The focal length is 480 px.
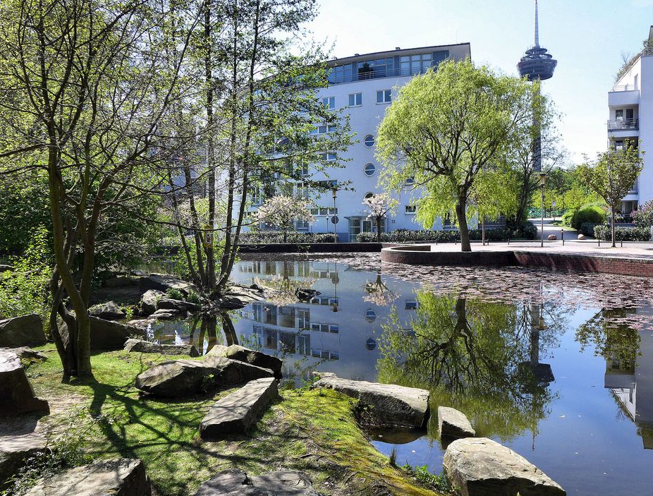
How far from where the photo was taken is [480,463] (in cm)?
390

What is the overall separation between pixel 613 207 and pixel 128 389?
28.5m

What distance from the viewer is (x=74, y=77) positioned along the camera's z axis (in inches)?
192

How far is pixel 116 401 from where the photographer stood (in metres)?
4.79

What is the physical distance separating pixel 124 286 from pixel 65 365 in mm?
10400

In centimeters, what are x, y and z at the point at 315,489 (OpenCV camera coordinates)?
(-7, 162, 323)

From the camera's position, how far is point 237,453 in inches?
146

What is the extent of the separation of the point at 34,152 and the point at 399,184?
65.3 feet

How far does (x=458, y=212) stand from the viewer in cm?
2304

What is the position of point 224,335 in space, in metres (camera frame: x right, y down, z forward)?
(-2.18, 1.87, 10.28)

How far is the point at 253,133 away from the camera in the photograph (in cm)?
1062

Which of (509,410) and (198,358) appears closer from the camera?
(509,410)

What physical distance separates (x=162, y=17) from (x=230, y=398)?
156 inches

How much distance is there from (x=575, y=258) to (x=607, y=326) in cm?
1046

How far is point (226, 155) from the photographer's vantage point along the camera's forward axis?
6531 mm

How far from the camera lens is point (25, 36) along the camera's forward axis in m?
4.30

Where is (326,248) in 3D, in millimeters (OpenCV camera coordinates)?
(-25, -8, 36943)

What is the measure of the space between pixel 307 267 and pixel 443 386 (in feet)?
65.2

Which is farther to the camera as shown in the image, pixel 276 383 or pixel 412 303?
pixel 412 303

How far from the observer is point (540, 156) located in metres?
41.8

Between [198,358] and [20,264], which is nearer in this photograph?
[198,358]

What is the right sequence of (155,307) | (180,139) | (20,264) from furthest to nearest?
(155,307) > (20,264) > (180,139)

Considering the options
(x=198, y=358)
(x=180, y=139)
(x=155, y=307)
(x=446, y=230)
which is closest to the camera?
(x=180, y=139)
